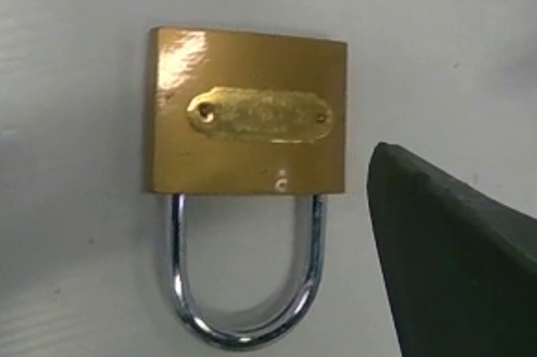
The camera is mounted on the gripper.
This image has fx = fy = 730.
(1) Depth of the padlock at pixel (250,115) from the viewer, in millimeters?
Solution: 223 mm
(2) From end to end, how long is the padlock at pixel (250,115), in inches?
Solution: 3.9 in
